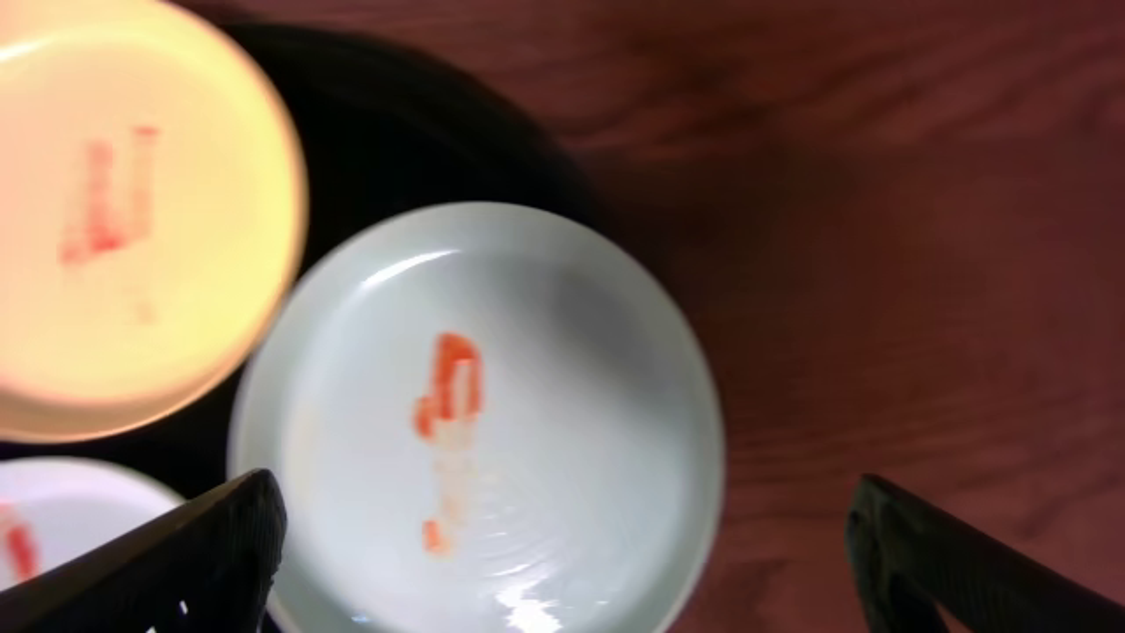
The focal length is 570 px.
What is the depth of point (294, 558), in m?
0.221
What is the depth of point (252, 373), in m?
0.223
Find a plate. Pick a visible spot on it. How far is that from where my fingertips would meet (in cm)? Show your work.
Where the fingertips would meet: pixel (556, 523), depth ≈ 9.5 cm
Plate: pixel (479, 422), depth ≈ 23.1 cm
Forward = object depth - fingertip depth = 23.1 - 9.5 = 13.6 cm
Right of the fingertips ≈ -3.1 cm
Down from the fingertips ≈ 0.9 cm
Straight-line distance = √(forward² + right² + down²) = √(13.6² + (-3.1)² + 0.9²) = 14.0 cm
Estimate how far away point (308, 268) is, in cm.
25.2
